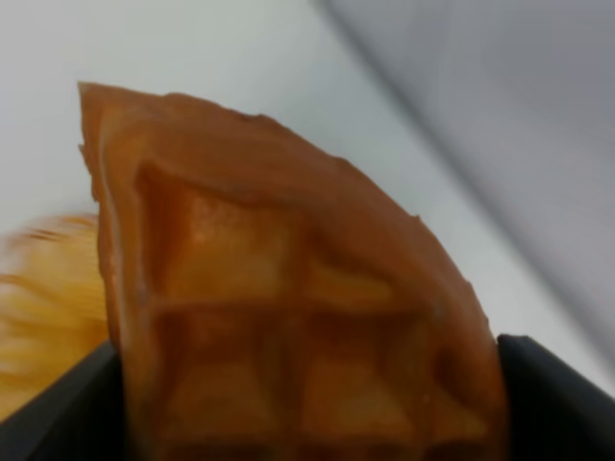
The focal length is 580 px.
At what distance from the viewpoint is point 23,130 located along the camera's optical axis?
1.263 ft

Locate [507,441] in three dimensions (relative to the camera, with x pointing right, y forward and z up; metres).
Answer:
(0.036, 0.108, -0.039)

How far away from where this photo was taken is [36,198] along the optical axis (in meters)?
0.368

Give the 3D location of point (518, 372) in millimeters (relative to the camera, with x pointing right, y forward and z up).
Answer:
(38, 108, -26)

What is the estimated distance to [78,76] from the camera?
1.325 feet

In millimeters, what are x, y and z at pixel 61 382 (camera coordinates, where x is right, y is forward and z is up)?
(-40, 94, -24)

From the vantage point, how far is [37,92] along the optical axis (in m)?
0.396

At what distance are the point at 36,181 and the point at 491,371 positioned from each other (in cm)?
34.4

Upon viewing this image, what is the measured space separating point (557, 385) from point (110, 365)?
0.074m

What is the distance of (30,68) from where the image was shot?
1.324 feet

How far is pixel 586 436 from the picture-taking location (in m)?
0.087

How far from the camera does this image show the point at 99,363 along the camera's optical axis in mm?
101

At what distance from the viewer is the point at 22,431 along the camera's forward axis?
81 mm

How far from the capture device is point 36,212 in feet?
1.195
